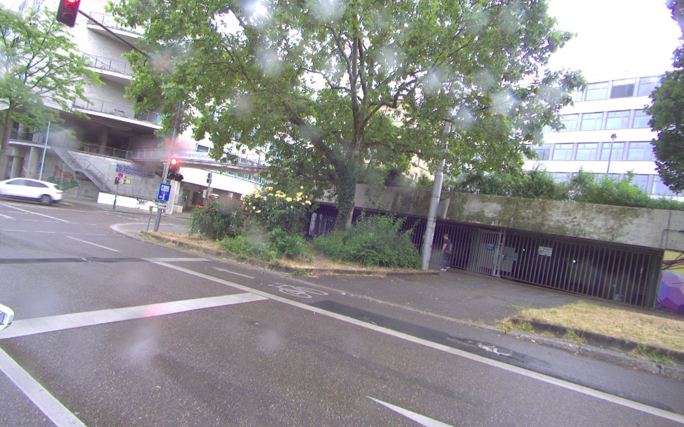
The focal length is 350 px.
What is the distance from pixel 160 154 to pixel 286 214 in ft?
94.2

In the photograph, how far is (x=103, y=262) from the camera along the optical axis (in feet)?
25.4

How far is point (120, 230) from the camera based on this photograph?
1451 cm

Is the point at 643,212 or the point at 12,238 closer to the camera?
the point at 12,238

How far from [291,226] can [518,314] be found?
693cm

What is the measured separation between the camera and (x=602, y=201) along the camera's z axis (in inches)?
619

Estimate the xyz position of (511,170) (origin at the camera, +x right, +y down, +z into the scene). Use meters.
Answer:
(5.79, -1.75, 12.15)

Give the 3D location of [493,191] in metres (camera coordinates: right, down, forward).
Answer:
(7.95, -1.61, 18.62)

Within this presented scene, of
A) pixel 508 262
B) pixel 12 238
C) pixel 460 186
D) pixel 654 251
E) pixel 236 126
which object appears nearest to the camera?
pixel 12 238

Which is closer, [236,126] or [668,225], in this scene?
[236,126]

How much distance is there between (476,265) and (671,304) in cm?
823

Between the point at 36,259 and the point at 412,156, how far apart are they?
16.1 m

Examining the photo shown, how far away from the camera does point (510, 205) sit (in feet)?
58.0

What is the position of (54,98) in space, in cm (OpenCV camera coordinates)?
(-2474, -1030, 3009)

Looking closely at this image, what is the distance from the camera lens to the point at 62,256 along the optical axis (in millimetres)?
7619

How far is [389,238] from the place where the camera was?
13306 mm

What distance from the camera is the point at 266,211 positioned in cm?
1134

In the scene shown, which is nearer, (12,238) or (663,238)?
(12,238)

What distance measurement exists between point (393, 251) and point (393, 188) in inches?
369

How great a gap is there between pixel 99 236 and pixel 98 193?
3107 cm

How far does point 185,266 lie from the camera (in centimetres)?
850

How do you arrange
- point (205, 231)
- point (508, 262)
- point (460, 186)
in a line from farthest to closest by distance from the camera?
1. point (460, 186)
2. point (508, 262)
3. point (205, 231)

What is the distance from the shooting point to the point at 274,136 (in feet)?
66.8
